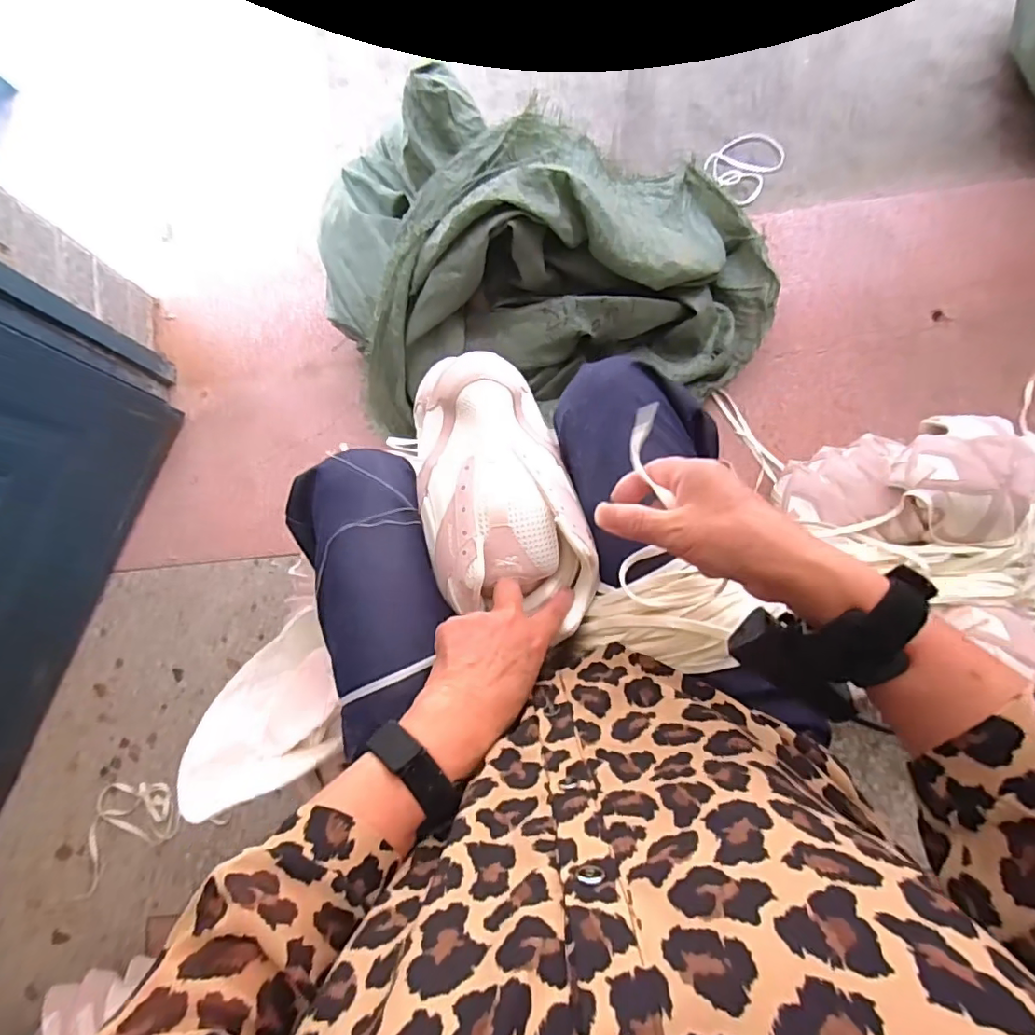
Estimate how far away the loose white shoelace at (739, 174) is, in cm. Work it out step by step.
Opposite edges: (721, 188), (773, 138)
Actual span ~ 12.9 cm
Span in pixels = sqrt((773 - 721)**2 + (188 - 138)**2) = 72 px
Focal length ~ 550 px
Depth = focal length * actual span / span in pixels = 550 * 12.9 / 72 = 98.5 cm
